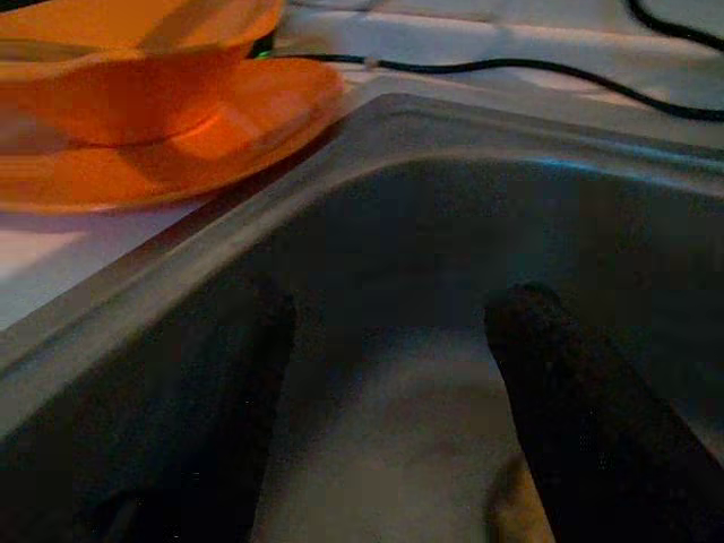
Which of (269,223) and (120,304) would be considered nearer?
(120,304)

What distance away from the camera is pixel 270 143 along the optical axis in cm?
25.0

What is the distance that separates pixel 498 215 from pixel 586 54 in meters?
0.130

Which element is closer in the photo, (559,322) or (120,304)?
(559,322)

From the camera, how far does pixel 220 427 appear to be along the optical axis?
6.0 centimetres

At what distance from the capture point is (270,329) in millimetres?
82

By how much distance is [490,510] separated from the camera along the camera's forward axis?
278 millimetres

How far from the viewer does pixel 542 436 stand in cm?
7.8

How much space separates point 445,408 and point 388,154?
188mm

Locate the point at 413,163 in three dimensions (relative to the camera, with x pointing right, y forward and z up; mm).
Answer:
(31, 260, 58)

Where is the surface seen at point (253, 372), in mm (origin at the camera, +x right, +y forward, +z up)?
(-17, 71, -17)

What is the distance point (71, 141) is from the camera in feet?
0.874

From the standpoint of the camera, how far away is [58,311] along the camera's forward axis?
164 mm

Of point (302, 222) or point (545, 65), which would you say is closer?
point (302, 222)

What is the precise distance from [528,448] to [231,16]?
32.0 cm

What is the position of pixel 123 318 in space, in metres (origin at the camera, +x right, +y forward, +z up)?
(-0.086, 0.164, -0.020)

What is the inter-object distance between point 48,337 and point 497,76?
0.314 m

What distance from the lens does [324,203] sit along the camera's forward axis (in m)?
0.237

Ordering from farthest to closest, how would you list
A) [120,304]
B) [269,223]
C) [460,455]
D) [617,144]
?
[460,455], [617,144], [269,223], [120,304]

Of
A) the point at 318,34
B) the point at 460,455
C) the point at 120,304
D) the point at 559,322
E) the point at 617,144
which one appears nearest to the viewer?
the point at 559,322

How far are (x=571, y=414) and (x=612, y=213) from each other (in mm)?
221

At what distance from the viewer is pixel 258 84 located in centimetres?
31.0

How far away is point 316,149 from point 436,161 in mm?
70
